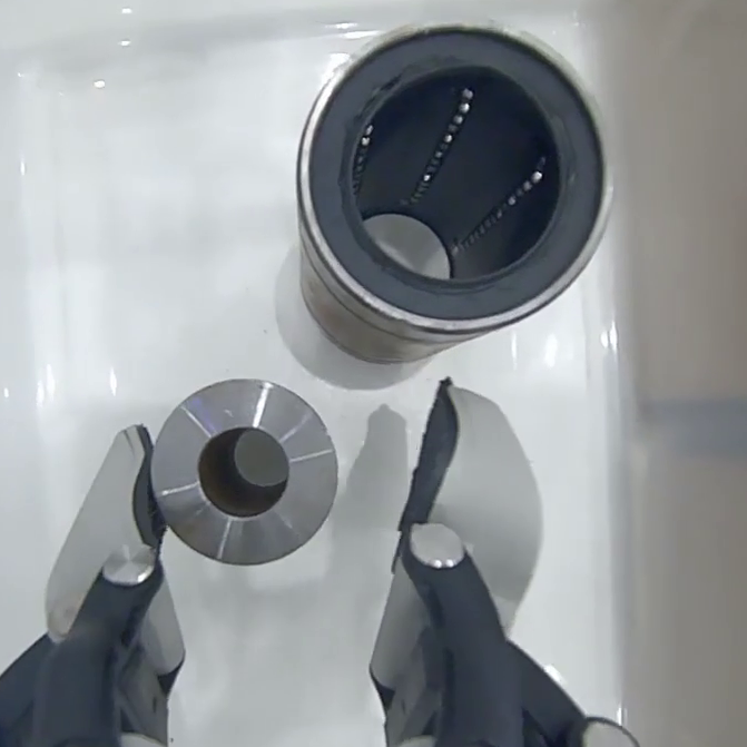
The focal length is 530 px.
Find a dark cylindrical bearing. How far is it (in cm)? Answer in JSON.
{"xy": [455, 190], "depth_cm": 11.9}
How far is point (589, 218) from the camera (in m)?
0.08
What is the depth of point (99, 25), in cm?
14.8
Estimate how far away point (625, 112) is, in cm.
14.2
